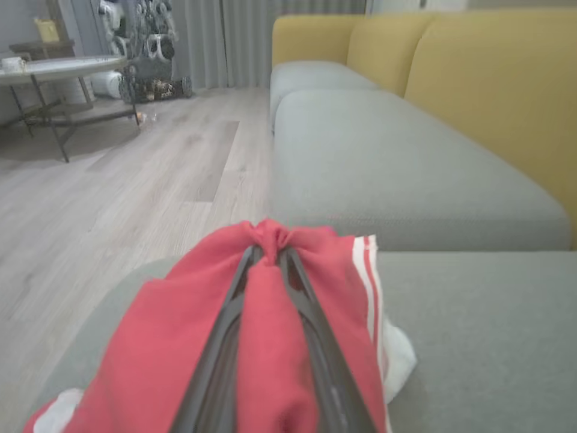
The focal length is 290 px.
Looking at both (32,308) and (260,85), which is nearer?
(32,308)

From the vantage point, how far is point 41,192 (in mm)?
1244

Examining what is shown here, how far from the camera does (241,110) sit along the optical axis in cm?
248.6

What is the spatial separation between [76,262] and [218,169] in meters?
0.789

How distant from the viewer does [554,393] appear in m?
0.228

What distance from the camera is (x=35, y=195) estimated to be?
1.224 meters

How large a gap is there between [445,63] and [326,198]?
0.913 metres

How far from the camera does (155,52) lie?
2762 mm

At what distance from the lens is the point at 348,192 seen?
0.578 m

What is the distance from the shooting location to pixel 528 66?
0.750 m

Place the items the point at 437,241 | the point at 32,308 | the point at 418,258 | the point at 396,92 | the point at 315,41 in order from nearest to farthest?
the point at 418,258 → the point at 437,241 → the point at 32,308 → the point at 396,92 → the point at 315,41

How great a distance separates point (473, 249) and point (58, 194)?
5.023ft

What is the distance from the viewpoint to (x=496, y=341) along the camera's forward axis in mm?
270

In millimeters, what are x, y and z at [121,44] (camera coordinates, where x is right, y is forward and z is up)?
(-1634, 2783, 1684)

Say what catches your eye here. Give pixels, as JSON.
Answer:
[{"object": "red-and-white garment", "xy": [166, 343]}]

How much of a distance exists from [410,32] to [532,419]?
1604mm

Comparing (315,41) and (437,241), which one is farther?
(315,41)

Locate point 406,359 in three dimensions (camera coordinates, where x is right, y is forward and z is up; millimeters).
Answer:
(94, 234, -114)
